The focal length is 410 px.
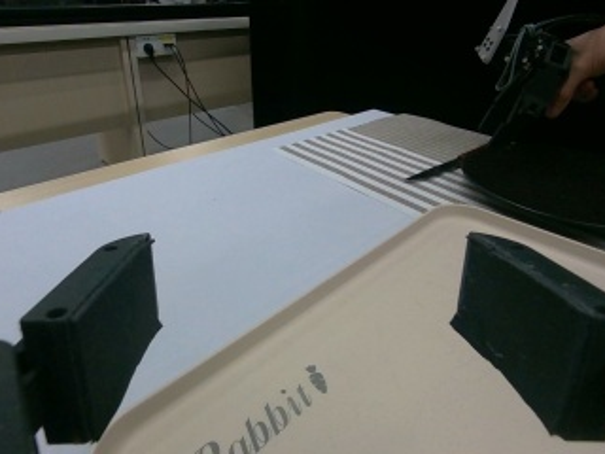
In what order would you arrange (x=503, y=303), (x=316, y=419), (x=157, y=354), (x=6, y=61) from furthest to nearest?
(x=6, y=61)
(x=157, y=354)
(x=316, y=419)
(x=503, y=303)

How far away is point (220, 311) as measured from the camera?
0.280 m

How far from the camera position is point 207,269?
0.318 m

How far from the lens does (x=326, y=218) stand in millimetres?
404

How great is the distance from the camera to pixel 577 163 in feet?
1.684

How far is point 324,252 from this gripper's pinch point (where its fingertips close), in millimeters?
239

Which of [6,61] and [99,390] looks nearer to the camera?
[99,390]

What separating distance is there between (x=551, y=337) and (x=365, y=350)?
18.8 centimetres

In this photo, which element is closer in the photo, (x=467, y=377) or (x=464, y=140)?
(x=467, y=377)

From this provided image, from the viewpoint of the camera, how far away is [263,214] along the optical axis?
0.401 metres

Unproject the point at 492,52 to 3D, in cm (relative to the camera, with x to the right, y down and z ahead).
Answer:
(23.2, -21.5, 51.6)

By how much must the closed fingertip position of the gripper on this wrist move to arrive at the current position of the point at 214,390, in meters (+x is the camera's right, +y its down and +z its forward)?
(-0.051, 0.083, 0.108)

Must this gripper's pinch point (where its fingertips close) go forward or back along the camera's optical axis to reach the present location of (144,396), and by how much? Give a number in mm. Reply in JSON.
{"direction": "forward", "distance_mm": 105}

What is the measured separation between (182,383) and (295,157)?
37.4 cm

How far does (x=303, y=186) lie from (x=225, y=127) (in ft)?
4.177

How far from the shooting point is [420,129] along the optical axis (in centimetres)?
67.7

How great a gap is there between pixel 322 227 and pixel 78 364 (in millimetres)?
329

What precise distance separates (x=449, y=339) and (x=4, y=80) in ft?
4.384

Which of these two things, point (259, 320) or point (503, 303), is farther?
point (259, 320)

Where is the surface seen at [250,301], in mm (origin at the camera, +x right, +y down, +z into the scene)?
(-37, 53, 290)

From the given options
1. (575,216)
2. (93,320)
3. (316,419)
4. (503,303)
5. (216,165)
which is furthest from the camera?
(216,165)

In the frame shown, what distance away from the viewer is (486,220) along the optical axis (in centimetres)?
39.4

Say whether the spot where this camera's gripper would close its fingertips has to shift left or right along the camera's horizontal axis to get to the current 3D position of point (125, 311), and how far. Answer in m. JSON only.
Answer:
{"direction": "left", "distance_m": 0.037}

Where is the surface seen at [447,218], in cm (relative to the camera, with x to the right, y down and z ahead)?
(13.9, -0.8, 40.5)

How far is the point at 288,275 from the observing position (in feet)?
1.054

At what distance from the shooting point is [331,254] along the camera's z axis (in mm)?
350

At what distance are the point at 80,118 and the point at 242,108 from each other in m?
0.636
